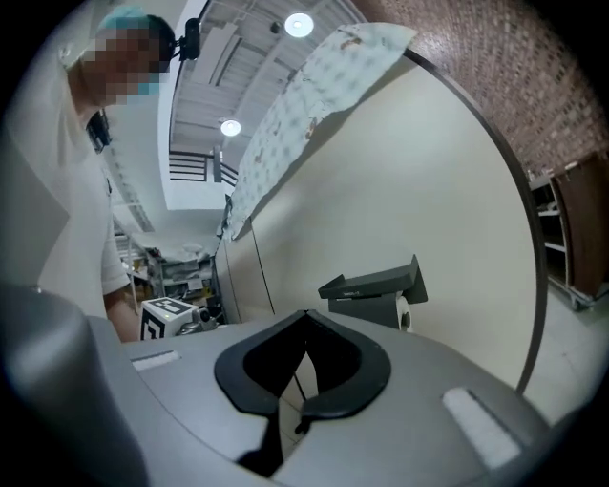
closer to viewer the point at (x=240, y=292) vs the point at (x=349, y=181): The point at (x=349, y=181)
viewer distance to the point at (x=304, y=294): 48.4 cm
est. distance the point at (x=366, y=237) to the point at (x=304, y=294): 29.5 cm
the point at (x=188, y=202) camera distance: 225.7 cm
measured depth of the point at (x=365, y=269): 31.1 cm
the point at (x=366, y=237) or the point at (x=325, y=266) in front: The point at (x=366, y=237)
